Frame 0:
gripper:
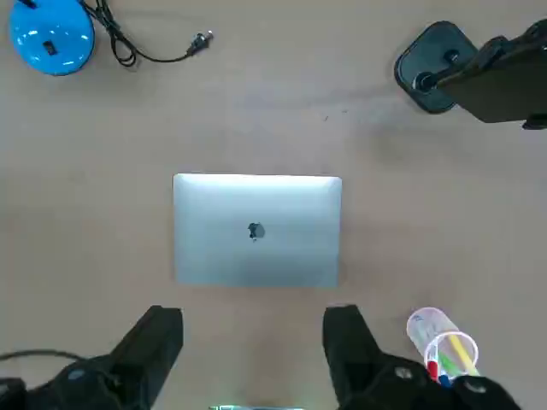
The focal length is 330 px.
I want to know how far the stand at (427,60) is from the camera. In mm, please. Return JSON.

{"value_mm": 551}

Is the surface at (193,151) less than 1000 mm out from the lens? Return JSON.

{"value": true}

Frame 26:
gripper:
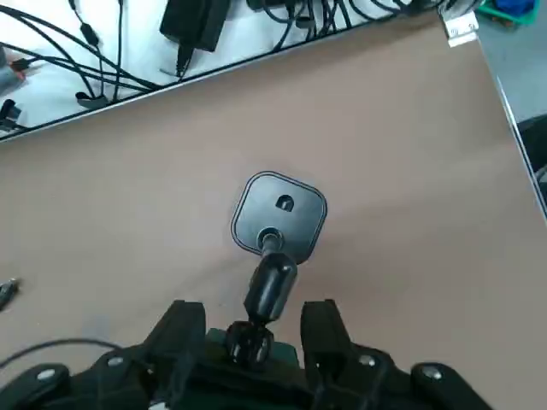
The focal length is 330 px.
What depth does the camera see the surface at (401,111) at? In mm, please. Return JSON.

{"value_mm": 514}

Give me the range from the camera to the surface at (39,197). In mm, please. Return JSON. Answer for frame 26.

{"value_mm": 487}

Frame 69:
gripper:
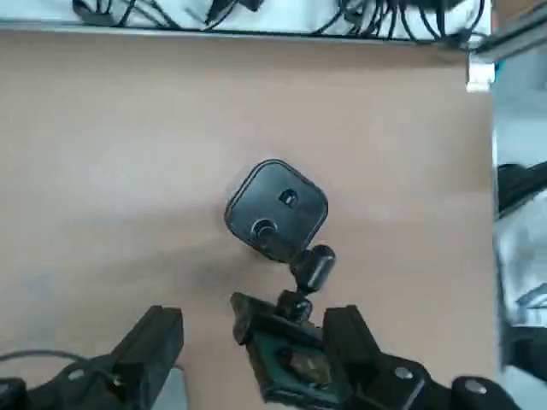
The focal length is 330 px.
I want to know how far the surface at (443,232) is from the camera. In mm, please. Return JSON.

{"value_mm": 551}

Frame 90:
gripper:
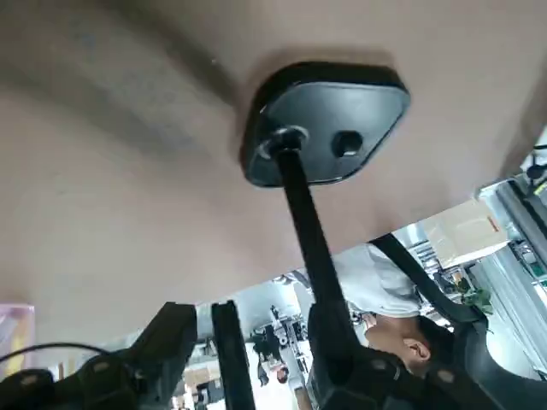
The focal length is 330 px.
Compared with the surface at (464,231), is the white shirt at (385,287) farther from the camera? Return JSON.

{"value": false}

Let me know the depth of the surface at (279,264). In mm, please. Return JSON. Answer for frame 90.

{"value_mm": 597}

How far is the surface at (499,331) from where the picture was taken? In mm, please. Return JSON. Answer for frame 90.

{"value_mm": 5278}

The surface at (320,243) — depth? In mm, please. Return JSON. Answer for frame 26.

{"value_mm": 499}

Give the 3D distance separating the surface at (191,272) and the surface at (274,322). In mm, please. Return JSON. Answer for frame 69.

{"value_mm": 230}

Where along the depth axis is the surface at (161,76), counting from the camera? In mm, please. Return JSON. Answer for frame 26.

{"value_mm": 507}

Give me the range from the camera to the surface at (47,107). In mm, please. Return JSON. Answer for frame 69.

{"value_mm": 390}

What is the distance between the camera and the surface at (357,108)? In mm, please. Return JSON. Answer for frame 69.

{"value_mm": 498}

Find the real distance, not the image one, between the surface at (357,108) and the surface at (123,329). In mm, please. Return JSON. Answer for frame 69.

{"value_mm": 451}

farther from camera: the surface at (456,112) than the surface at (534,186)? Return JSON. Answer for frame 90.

{"value": false}

